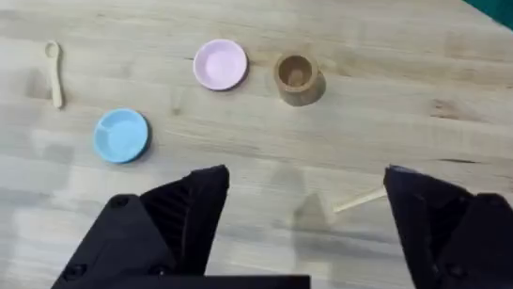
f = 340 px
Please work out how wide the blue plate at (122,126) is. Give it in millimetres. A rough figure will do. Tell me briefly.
79 mm wide.

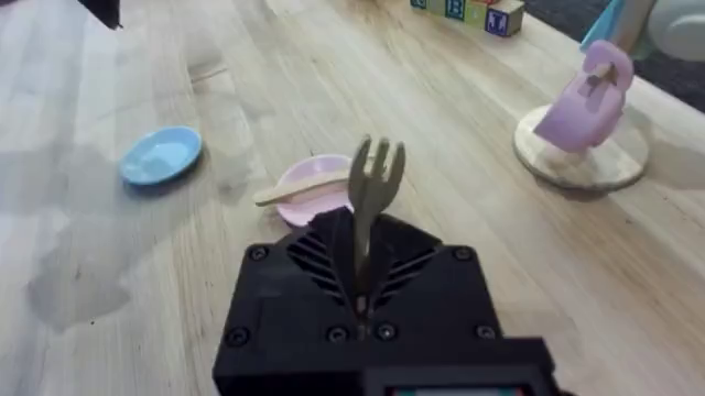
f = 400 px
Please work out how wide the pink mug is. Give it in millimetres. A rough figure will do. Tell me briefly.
38 mm wide.

